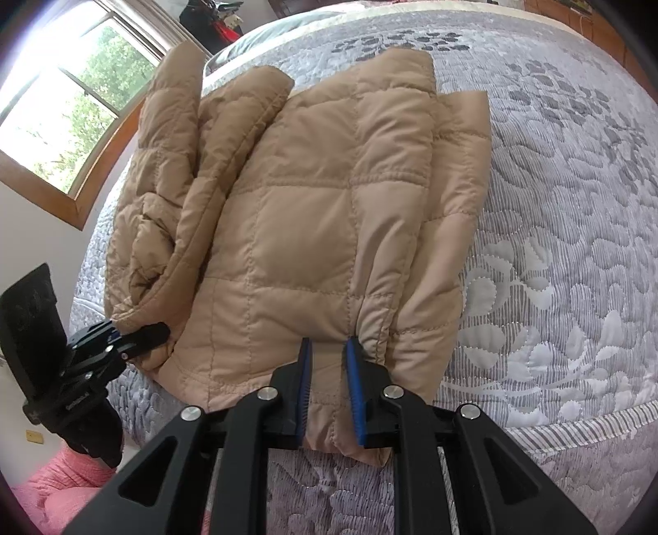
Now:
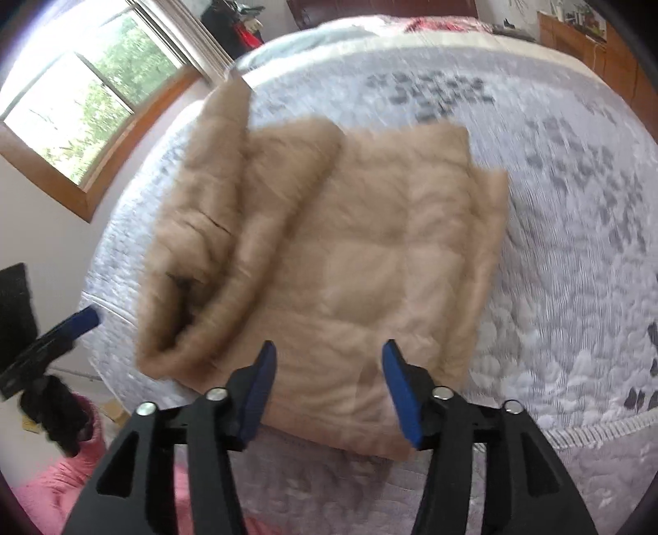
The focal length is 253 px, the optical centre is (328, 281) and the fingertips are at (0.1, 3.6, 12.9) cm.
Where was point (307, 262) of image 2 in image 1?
[239, 219]
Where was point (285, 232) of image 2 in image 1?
[224, 191]
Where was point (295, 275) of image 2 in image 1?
[226, 235]
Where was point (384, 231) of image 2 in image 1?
[326, 170]
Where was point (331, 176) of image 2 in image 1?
[273, 124]
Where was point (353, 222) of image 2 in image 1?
[290, 166]
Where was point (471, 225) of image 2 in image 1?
[437, 150]
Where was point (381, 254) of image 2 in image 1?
[323, 199]
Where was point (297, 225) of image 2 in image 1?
[234, 181]
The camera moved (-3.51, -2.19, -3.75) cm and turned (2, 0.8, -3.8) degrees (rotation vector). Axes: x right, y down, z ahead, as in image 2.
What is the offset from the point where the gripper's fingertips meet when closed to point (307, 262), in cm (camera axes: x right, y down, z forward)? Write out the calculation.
In image 1: (239, 219)
Lens distortion: small
Corrected for the turn = (239, 219) rotated by (-2, -0.8, 3.8) degrees = (240, 222)
Disparity in x = 240 - 307 = -67 px
Pixels from centre = 240 - 328 = -88 px
Depth = (focal length * move right - pixels from centre * move ahead) / disparity = (253 * (-3.51) - (-88) * (-3.75)) / (-67) = (-888.03 - 330) / (-67) = -1218.03 / (-67) = 18.2 cm
Right of the camera = (x - centre x) * depth / focal length = (307 - 328) * 18.2 / 253 = -1.5 cm
Down from the camera = (y - centre y) * depth / focal length = (262 - 281) * 18.2 / 253 = -1.4 cm
Offset = (right, down, depth) - fingertips = (-1.5, -1.4, 18.2) - (0.1, 3.6, 12.9) = (-1.6, -5.0, 5.3) cm
Between the fingers? no
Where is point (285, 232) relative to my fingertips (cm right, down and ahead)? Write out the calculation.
In image 1: (224, 191)
Lens distortion: too large to triangulate
Depth by eye ~ 18.0 cm
Right of the camera = (x - centre x) * depth / focal length = (285 - 328) * 18.0 / 253 = -3.1 cm
Down from the camera = (y - centre y) * depth / focal length = (232 - 281) * 18.0 / 253 = -3.5 cm
Offset = (right, down, depth) - fingertips = (-3.1, -3.5, 18.0) - (0.1, 3.6, 12.9) = (-3.2, -7.1, 5.1) cm
Between the fingers? no
